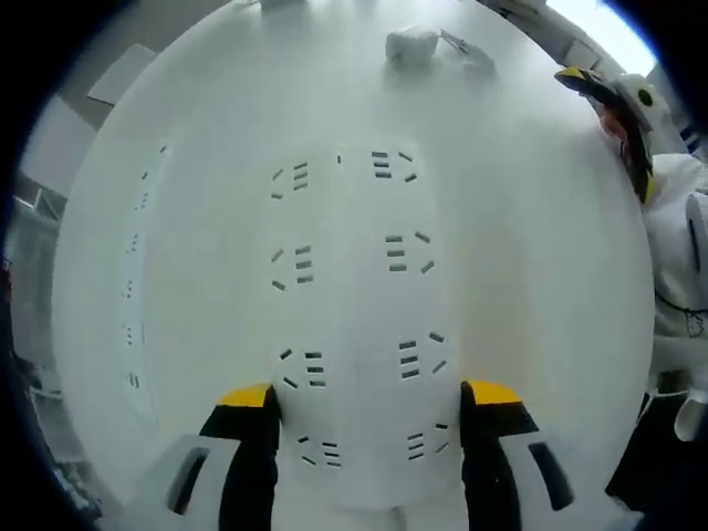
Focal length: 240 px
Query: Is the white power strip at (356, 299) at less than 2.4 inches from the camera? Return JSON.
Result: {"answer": false}
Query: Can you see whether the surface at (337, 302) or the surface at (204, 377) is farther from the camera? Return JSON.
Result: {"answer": "surface at (204, 377)"}
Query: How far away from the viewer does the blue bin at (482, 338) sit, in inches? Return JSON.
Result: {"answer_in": null}
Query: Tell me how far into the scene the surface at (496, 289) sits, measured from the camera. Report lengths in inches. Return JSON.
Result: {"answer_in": 5.0}
